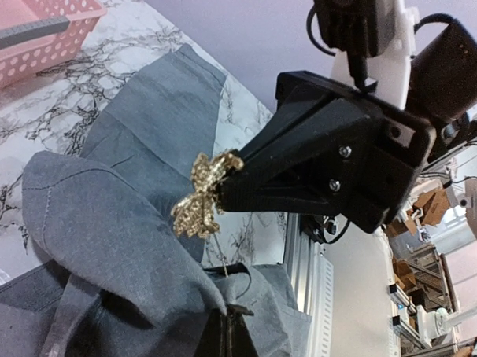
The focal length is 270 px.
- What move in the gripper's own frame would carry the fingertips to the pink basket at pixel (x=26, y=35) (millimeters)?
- left: 165 millimeters, up: 130 millimeters, forward: 131 millimeters
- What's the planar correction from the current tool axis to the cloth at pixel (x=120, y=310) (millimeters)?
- left: 68 millimeters, down: 54 millimeters
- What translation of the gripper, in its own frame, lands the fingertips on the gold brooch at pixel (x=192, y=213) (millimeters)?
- left: 13 millimeters, up: 34 millimeters, forward: 24 millimeters
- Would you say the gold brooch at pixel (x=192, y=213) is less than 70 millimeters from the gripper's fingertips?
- yes
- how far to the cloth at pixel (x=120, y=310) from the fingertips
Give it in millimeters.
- about 96 millimeters
